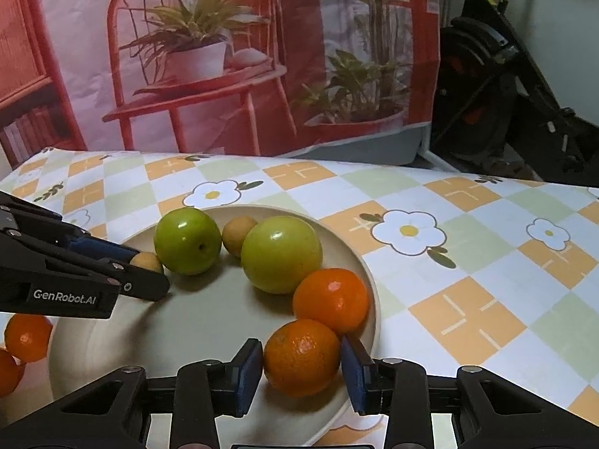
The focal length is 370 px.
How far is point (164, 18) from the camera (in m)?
0.636
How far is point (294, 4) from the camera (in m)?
0.730
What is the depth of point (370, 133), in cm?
106.3
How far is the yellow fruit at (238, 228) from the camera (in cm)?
26.3
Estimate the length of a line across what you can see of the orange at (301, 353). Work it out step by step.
Physical size: about 3.2 cm
Endpoints: (301, 319), (301, 396)
Size in pixels = 396 - 319 = 77 px
